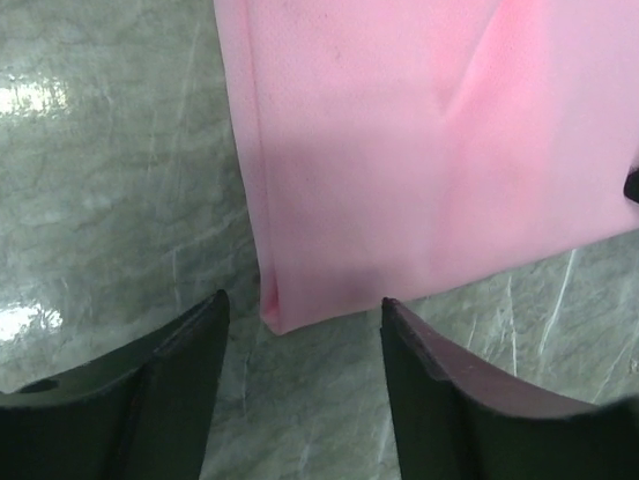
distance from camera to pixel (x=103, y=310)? Somewhere near 5.4 in.
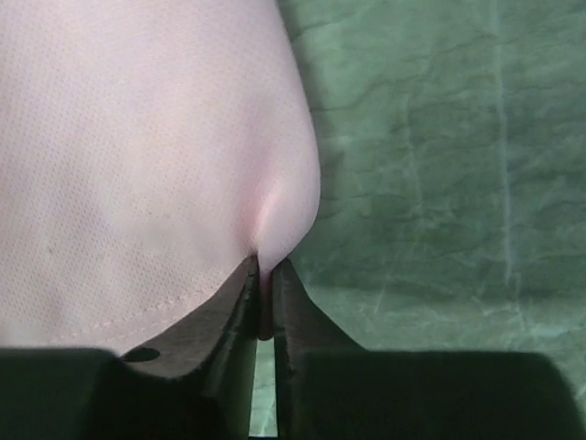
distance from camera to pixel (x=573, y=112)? Somewhere near 4.5 in.
